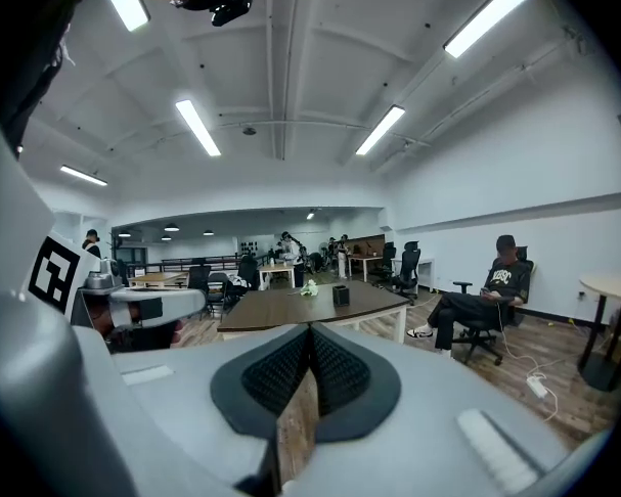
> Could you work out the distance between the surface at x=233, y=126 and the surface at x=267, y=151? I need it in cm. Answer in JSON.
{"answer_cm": 171.9}
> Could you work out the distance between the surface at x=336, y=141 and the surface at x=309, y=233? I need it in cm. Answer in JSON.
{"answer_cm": 334.3}
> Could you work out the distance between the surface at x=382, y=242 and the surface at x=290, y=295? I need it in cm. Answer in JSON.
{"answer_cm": 407.7}
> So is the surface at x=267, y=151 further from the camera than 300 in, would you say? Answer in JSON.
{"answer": false}
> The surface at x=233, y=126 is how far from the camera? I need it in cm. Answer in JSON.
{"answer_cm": 175.4}
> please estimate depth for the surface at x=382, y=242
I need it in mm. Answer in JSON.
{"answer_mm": 4586}
